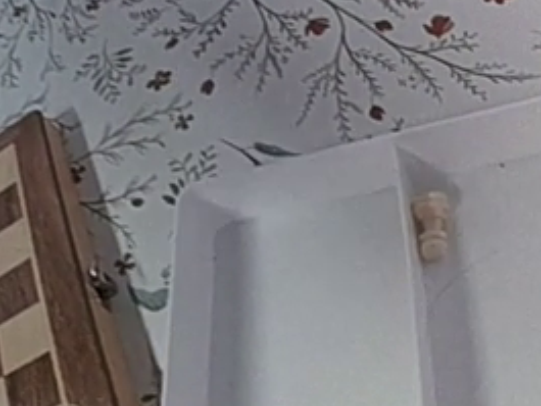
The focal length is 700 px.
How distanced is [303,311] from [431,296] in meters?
0.058

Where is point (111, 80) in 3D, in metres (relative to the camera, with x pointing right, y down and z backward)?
(-0.105, -0.082, -0.450)

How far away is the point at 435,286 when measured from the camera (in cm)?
29.0

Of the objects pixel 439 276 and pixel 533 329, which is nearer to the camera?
pixel 533 329

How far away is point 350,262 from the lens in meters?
0.312

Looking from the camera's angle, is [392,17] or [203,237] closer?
[203,237]

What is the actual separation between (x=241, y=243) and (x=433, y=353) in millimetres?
112

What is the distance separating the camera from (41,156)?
0.397 meters

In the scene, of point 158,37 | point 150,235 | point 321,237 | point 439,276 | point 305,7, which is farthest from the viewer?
point 158,37

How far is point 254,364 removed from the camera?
0.991ft

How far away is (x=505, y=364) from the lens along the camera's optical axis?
0.261 m

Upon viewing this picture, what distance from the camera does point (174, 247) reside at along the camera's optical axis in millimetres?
307

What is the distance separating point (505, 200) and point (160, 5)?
0.288 meters

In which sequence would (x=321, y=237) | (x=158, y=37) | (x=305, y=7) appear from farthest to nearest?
(x=158, y=37)
(x=305, y=7)
(x=321, y=237)

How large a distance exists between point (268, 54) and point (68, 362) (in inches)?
8.27

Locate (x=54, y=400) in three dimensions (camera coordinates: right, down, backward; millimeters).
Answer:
(-98, 92, -301)

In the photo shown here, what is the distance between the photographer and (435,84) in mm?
347

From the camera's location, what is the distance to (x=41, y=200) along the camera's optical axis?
1.235 feet

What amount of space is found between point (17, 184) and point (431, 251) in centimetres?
24.2

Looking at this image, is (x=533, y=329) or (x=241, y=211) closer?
(x=533, y=329)

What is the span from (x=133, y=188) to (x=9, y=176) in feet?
0.267

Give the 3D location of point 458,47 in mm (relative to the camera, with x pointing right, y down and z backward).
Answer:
(100, -80, -354)

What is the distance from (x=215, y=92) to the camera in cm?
40.5
